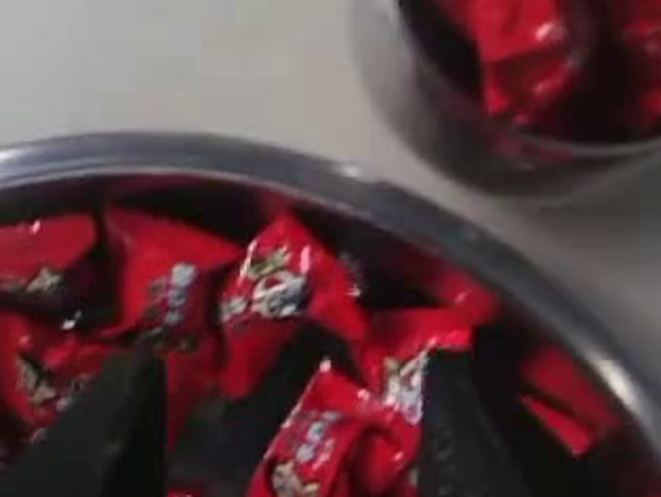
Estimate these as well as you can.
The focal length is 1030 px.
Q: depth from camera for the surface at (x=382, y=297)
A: roughly 21.6 cm
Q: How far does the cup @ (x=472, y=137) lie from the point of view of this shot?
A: roughly 16.8 cm
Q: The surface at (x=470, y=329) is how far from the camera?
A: roughly 21.4 cm
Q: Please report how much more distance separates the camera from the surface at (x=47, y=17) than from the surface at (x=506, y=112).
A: roughly 7.4 cm
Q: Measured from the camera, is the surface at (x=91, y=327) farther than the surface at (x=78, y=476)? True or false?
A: true
